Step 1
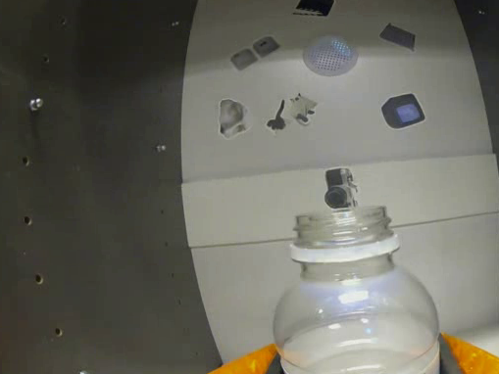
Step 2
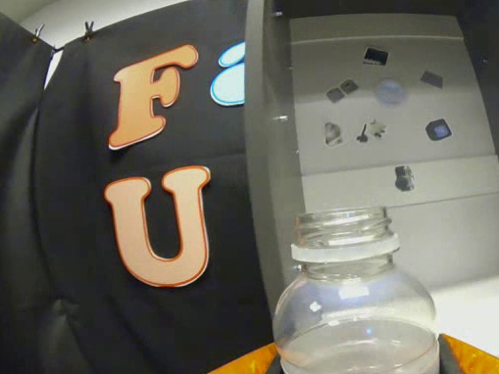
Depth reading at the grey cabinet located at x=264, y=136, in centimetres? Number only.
23.4

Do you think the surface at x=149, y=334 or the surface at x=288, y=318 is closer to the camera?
surface at x=288, y=318

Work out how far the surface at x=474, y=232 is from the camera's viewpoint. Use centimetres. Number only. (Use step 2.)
44.0

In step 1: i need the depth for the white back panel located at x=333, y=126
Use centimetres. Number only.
34.0

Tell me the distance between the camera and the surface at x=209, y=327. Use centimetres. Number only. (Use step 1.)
34.4

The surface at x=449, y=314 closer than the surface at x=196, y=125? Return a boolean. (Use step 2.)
true

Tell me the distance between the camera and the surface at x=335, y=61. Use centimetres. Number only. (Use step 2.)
55.4

